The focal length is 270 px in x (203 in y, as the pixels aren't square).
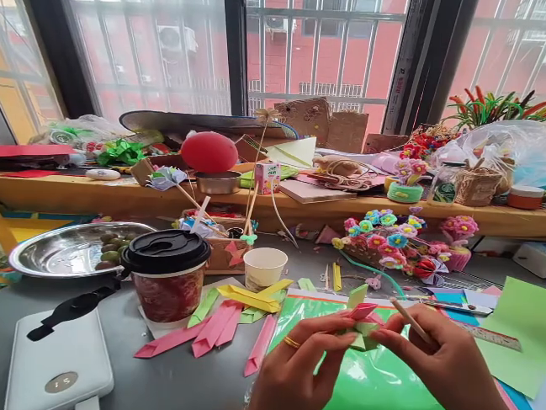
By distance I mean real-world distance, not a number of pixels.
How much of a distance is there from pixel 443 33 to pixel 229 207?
1044 mm

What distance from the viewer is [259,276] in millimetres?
409

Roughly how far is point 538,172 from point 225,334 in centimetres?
71.6

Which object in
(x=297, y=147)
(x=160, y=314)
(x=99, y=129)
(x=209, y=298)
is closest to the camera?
(x=160, y=314)

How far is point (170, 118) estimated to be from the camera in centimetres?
97.2

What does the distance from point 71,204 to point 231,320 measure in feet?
2.07

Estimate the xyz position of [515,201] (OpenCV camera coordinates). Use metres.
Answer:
(0.545, -0.012, 0.520)

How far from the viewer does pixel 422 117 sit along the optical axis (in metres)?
0.97

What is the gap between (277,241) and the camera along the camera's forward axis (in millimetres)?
622

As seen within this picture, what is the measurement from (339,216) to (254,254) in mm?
254

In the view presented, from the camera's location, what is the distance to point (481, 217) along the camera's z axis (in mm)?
489

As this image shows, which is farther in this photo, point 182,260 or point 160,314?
point 160,314

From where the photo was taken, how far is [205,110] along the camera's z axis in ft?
4.08

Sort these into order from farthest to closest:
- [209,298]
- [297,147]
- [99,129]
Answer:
[99,129] > [297,147] > [209,298]

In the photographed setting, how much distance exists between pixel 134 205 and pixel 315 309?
538 millimetres

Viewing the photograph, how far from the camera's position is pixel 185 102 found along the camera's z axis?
49.80 inches

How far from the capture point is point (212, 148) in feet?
1.92

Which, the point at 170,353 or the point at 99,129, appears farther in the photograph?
the point at 99,129

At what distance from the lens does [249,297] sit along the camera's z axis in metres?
0.38

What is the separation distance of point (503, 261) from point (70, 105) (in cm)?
169.0

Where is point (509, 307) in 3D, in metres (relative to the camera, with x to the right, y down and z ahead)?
(0.344, 0.200, 0.333)

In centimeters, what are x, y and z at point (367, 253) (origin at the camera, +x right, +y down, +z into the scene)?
(19.0, 13.1, 50.8)
